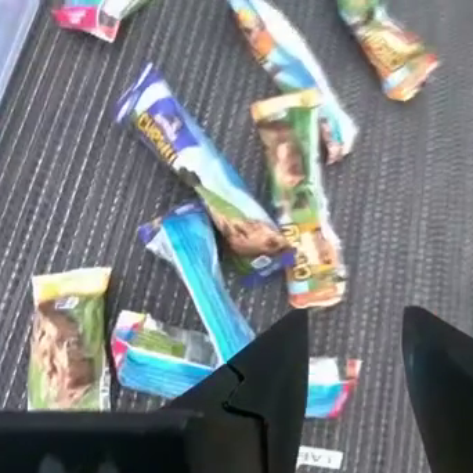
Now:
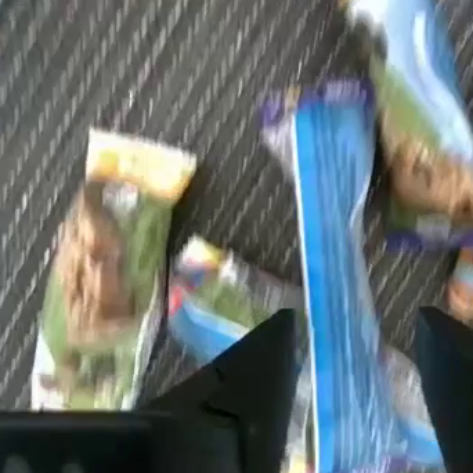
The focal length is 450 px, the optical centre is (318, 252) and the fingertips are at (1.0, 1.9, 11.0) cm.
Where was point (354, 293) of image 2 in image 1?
[234, 320]
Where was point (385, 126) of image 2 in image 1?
[213, 217]
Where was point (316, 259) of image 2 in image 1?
[204, 304]
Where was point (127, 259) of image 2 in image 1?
[82, 336]
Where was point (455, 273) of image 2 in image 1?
[288, 290]
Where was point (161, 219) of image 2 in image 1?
[98, 305]
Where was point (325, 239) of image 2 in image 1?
[202, 285]
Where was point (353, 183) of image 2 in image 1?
[208, 253]
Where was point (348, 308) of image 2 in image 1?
[234, 331]
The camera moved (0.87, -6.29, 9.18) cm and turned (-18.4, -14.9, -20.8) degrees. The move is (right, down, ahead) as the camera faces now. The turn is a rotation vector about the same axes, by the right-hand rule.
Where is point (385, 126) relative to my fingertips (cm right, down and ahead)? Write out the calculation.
Match in image 1: (213, 217)
Lens distortion: small
Without the rotation = (213, 217) rotated by (18.4, 14.9, 20.8) degrees = (374, 51)
Shift in y = 51 - 126 = -75 px
Pixels from centre = 51 - 252 = -201 px
Depth = (focal length * move down - pixels from centre * move ahead) / shift = (450 * (-6.29) - (-201) * 9.18) / (-75) = (-2830.5 - (-1845.18)) / (-75) = -985.32 / (-75) = 13.1 cm
Right of the camera = (x - centre x) * depth / focal length = (385 - 318) * 13.1 / 450 = 2.0 cm
Down from the camera = (y - centre y) * depth / focal length = (126 - 252) * 13.1 / 450 = -3.7 cm
Offset = (right, down, depth) - fingertips = (2.0, -3.7, 13.1) - (1.0, 1.9, 11.0) = (1.0, -5.6, 2.1) cm
If I closed now, would that point be between the fingertips? no
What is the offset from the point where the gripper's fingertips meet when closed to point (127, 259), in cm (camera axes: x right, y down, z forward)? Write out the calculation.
Match in image 1: (82, 336)
Lens distortion: small
Without the rotation = (82, 336) rotated by (18.4, 14.9, 20.8) degrees = (224, 129)
Shift in y = 129 - 259 = -130 px
Pixels from centre = 129 - 252 = -123 px
Depth = (focal length * move down - pixels from centre * move ahead) / shift = (450 * (-6.29) - (-123) * 9.18) / (-130) = (-2830.5 - (-1129.14)) / (-130) = -1701.36 / (-130) = 13.1 cm
Right of the camera = (x - centre x) * depth / focal length = (127 - 318) * 13.1 / 450 = -5.6 cm
Down from the camera = (y - centre y) * depth / focal length = (259 - 252) * 13.1 / 450 = 0.2 cm
Offset = (right, down, depth) - fingertips = (-5.6, 0.2, 13.1) - (1.0, 1.9, 11.0) = (-6.6, -1.7, 2.1) cm
If I closed now, would that point be between the fingertips? no
